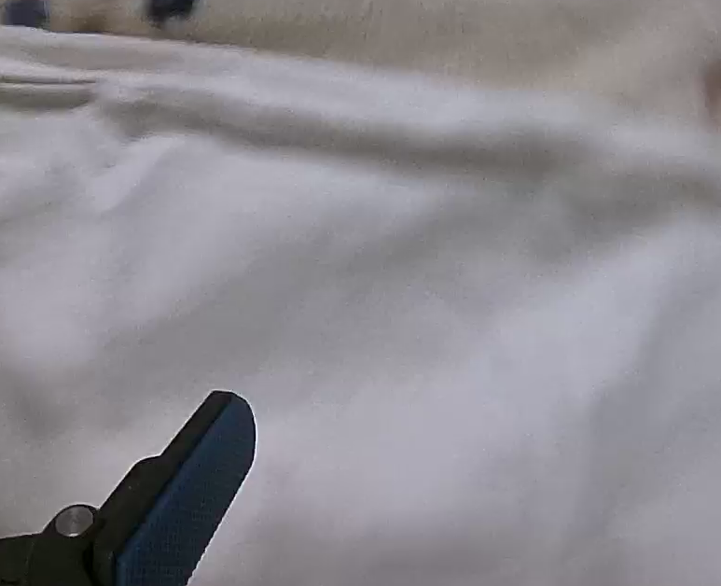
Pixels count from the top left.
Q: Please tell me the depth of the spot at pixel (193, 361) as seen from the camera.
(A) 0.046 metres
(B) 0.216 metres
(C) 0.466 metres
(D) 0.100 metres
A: (B) 0.216 metres
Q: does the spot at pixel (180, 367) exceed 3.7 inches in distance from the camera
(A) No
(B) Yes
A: (B) Yes
